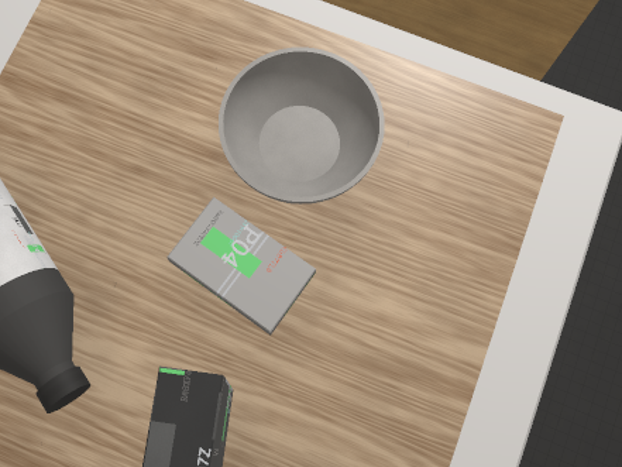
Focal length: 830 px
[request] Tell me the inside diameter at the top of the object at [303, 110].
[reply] About 10.3 cm.
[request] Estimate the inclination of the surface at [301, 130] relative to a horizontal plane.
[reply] About 0°.
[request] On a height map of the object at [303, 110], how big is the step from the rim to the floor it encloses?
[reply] About 3.9 cm.
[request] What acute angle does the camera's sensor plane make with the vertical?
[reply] About 75°.
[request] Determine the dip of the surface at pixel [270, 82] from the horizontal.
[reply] About 57°.
